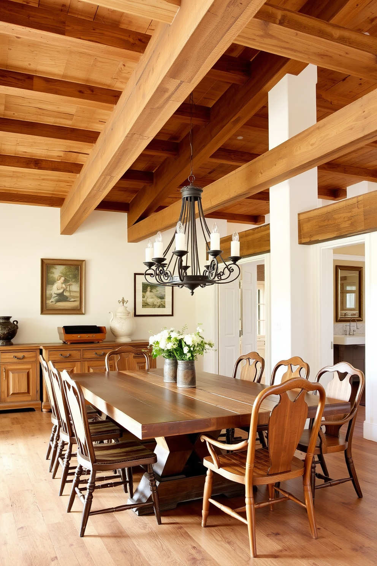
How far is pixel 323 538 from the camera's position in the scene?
97.9 inches

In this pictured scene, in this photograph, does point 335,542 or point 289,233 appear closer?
point 335,542

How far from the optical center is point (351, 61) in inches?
134

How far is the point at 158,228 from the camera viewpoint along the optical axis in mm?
5875

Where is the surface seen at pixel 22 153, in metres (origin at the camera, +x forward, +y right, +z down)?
(5.07, -1.85, -1.43)

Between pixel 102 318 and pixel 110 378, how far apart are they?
303 centimetres

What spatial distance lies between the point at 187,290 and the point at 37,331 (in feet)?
8.08

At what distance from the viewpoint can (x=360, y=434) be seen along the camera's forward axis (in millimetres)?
4562

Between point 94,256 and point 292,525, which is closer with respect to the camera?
point 292,525

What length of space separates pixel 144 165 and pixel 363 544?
4.93 m

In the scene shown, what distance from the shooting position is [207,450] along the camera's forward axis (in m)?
3.20

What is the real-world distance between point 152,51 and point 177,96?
0.27 m

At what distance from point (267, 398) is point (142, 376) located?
1.42 meters

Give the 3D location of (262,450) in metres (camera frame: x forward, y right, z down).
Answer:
(2.85, 0.46, 1.04)

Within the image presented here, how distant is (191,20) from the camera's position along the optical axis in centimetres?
186

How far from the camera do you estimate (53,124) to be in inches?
173

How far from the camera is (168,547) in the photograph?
2.42 metres

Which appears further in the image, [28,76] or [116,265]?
[116,265]

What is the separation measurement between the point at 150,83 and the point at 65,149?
2644 millimetres

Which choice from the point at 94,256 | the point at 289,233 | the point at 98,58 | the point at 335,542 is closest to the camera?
the point at 335,542

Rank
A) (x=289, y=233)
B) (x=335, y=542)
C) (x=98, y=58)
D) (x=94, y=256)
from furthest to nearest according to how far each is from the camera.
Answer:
(x=94, y=256) → (x=289, y=233) → (x=98, y=58) → (x=335, y=542)

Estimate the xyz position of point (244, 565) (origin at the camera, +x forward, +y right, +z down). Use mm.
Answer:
(2229, 273, 1376)

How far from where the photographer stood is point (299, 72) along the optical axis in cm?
436
